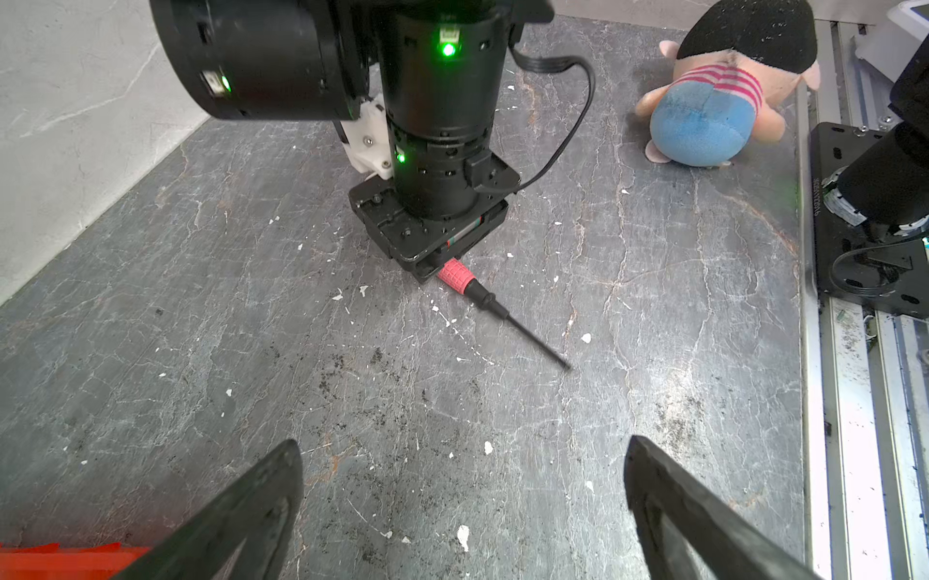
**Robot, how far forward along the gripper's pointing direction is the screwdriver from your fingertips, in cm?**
Around 19.5 centimeters.

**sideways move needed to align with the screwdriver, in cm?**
Left 0.4 centimeters.

